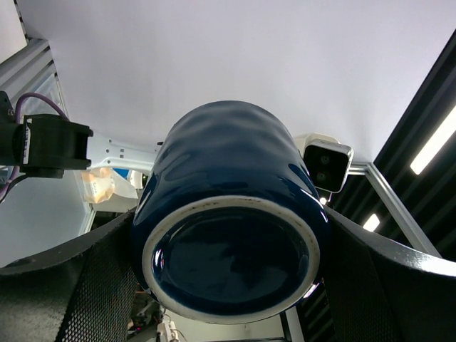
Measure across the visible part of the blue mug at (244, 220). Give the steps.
True span ≈ 7.7 cm
Opposite edges: (147, 183), (326, 252)
Apparent span = √((326 − 147)² + (252 − 183)²) = 192 px
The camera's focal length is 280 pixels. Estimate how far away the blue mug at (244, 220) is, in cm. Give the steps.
Depth = focal length × true span ÷ apparent span = 280 × 7.7 ÷ 192 = 11.2 cm
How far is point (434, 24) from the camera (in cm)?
63.3
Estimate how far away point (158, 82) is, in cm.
67.4
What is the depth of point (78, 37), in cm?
59.1
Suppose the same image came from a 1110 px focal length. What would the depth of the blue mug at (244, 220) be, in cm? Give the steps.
Depth = focal length × true span ÷ apparent span = 1110 × 7.7 ÷ 192 = 44.5 cm
